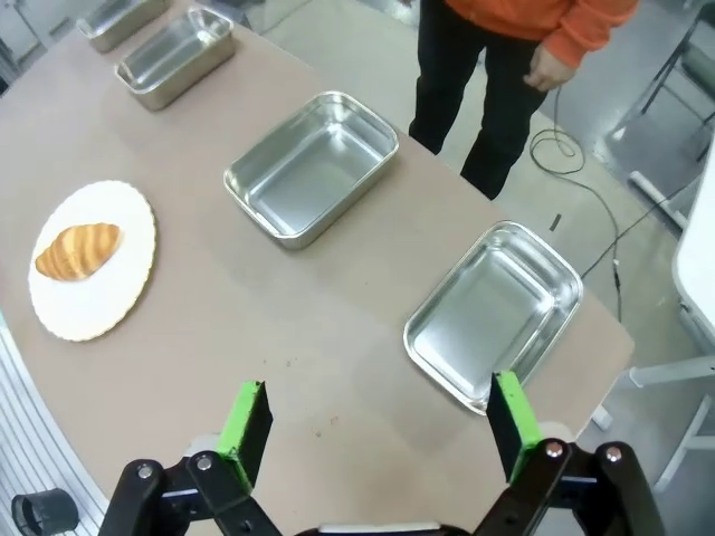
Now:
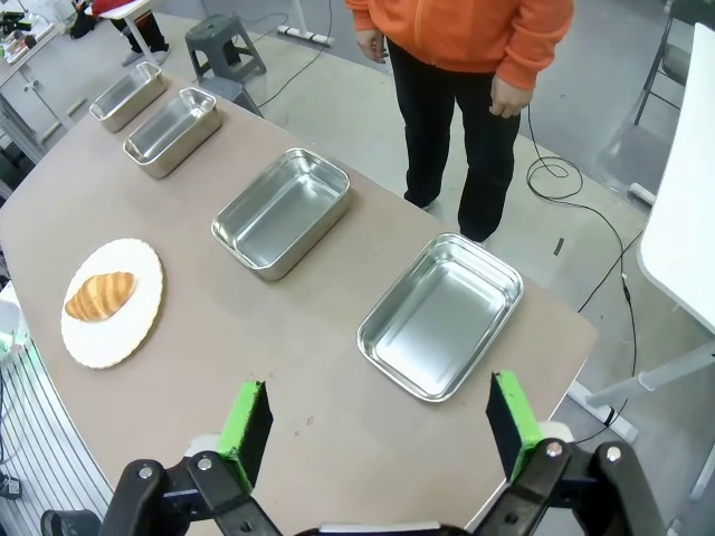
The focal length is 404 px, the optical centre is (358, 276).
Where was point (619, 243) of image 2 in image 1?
[615, 229]
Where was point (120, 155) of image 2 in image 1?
[109, 80]
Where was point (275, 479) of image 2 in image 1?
[291, 485]
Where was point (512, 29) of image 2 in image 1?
[572, 2]
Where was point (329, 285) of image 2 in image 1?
[361, 261]
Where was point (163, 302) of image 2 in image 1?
[156, 263]
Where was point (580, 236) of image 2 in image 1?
[577, 215]
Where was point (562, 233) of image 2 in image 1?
[560, 210]
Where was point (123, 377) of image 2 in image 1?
[104, 353]
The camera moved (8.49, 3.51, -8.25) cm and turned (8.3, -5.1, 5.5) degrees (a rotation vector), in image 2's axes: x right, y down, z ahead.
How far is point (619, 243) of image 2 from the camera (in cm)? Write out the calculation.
Same point in image 1: (615, 229)
Lens distortion: too large to triangulate
Estimated depth ≈ 142.7 cm
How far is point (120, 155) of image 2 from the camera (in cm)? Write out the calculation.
Same point in image 1: (109, 80)
Lens distortion: too large to triangulate
Estimated depth ≈ 72.8 cm
